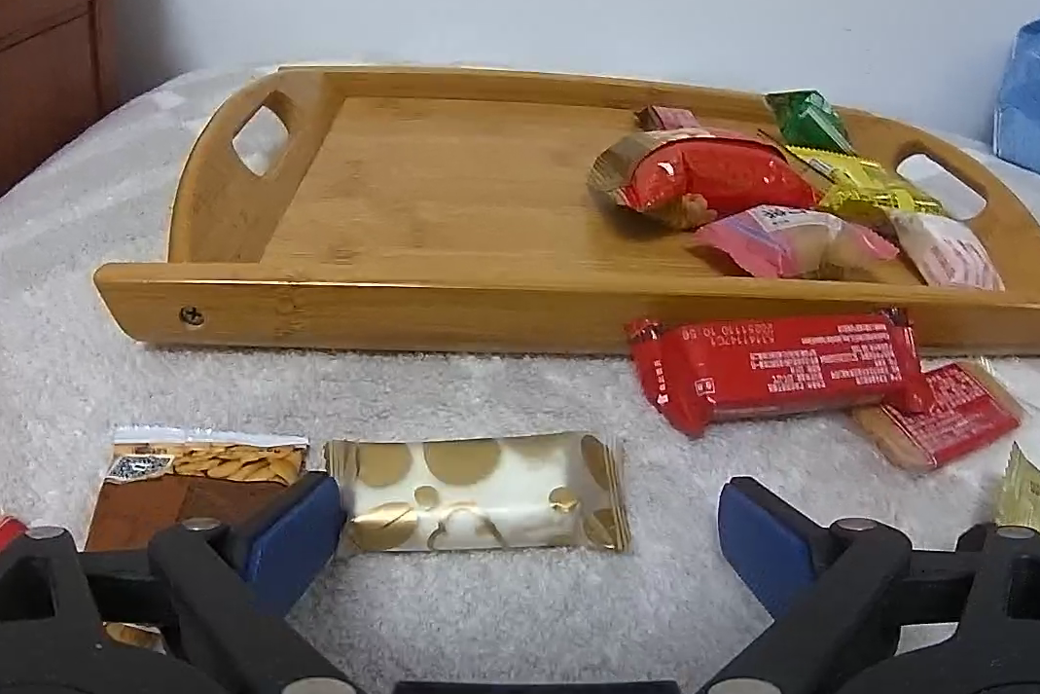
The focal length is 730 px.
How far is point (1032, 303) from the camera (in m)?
0.22
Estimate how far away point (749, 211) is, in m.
0.25
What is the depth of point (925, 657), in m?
0.06
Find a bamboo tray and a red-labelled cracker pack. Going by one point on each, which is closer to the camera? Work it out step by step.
Bamboo tray: pixel (422, 213), depth ≈ 27.7 cm
Red-labelled cracker pack: pixel (714, 371), depth ≈ 19.3 cm
Depths: 19.3 < 27.7
Answer: red-labelled cracker pack
